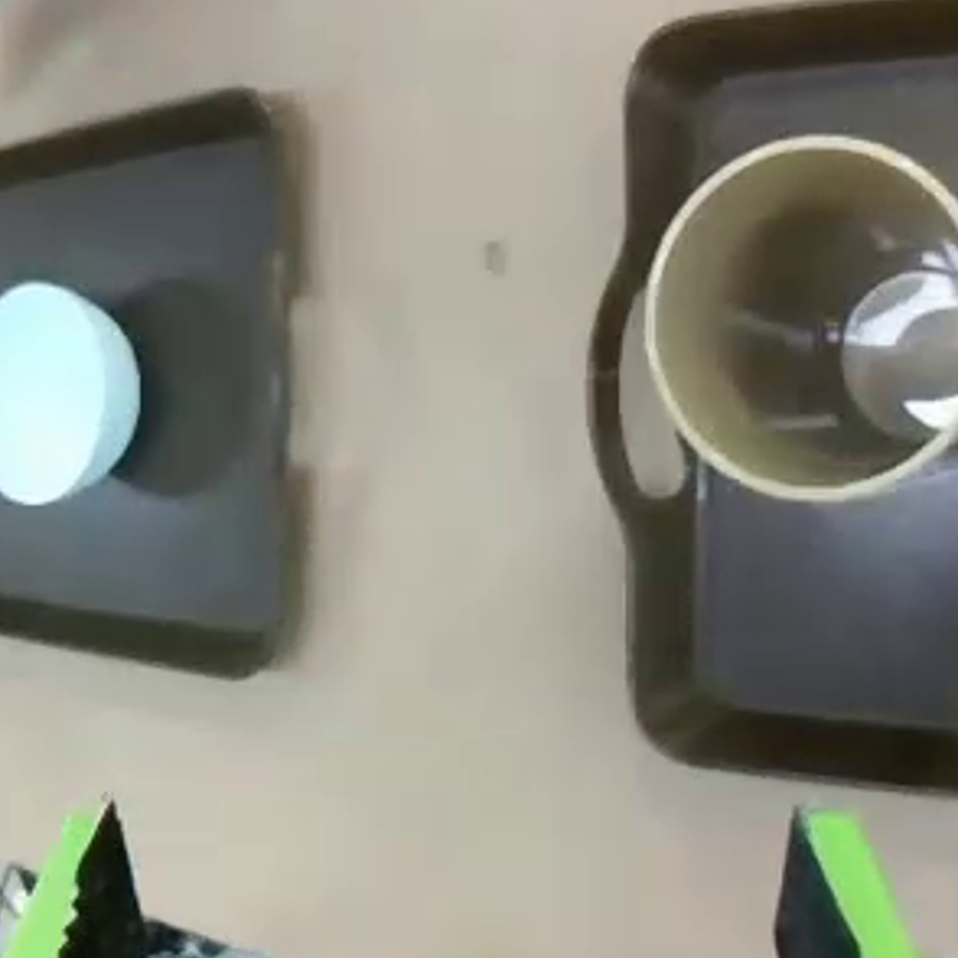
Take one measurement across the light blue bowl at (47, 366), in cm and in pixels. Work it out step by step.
Physical size ≈ 11.1 cm
Edge pixels: (52, 285), (52, 503)
Size in pixels = 503 - 285 = 218 px
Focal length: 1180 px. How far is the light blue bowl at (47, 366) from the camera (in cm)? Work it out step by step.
Depth = focal length × physical size / size in pixels = 1180 × 11.1 / 218 = 60.1 cm
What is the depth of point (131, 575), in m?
0.629
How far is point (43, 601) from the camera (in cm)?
67.2
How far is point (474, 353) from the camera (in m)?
0.510
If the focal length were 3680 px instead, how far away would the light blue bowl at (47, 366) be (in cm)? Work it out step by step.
Depth = focal length × physical size / size in pixels = 3680 × 11.1 / 218 = 187.4 cm
